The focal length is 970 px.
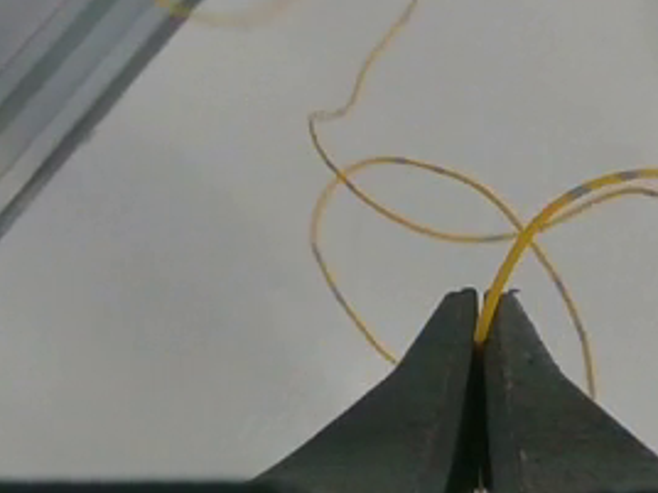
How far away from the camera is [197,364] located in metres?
0.42

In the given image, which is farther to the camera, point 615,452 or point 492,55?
point 492,55

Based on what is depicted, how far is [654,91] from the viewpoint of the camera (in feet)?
1.44

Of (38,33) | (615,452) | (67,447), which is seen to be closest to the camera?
(615,452)

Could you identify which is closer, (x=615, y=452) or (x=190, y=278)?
(x=615, y=452)

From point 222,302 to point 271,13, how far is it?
13.1 cm

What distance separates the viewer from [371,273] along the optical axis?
427mm

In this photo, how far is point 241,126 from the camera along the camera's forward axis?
43.3 cm

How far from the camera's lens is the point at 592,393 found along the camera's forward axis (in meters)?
0.42

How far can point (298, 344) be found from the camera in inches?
16.66

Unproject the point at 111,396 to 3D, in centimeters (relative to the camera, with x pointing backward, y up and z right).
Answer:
(-42.0, -6.1, -8.8)

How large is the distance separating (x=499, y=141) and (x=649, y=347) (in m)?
0.12

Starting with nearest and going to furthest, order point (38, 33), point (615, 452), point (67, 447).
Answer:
point (615, 452), point (67, 447), point (38, 33)

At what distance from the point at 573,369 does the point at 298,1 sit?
0.21m

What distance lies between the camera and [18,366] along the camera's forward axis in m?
0.42

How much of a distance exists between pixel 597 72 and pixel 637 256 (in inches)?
3.50

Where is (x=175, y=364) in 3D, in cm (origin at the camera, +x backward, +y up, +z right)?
(-42.1, -4.9, -6.2)

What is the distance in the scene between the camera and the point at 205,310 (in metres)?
0.42

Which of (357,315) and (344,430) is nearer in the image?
(344,430)

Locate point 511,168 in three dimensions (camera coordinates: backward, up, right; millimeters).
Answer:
(-433, 36, 84)

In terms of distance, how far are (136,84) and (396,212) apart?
0.13 meters

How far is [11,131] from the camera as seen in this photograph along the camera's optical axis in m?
0.44

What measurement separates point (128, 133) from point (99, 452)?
134 mm
